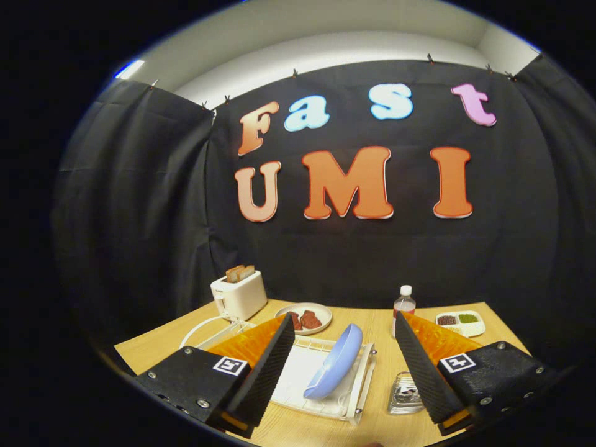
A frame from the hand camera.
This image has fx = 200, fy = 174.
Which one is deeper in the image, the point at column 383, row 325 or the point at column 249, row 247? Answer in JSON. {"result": "point at column 249, row 247"}
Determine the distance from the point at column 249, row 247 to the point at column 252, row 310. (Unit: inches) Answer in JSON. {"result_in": 14.8}
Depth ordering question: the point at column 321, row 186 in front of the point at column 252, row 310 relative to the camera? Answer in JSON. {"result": false}
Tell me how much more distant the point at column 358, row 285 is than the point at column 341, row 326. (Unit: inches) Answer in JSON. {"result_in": 7.2}
